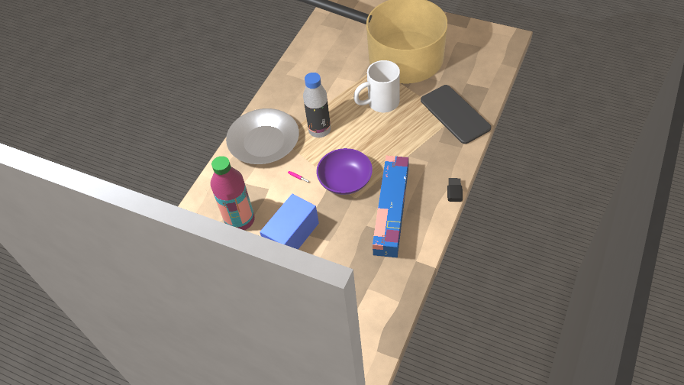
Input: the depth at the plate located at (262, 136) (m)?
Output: Depth: 1.36 m.
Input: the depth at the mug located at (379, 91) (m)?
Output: Depth: 1.33 m.
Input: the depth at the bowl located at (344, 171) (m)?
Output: Depth: 1.29 m.
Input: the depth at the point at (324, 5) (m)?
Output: Depth: 1.42 m.
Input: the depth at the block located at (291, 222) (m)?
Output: Depth: 1.16 m.
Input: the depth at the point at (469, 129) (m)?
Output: Depth: 1.32 m.
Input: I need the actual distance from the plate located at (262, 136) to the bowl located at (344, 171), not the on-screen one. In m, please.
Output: The distance is about 0.19 m.
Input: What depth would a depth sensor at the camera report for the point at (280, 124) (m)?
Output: 1.36 m from the camera.
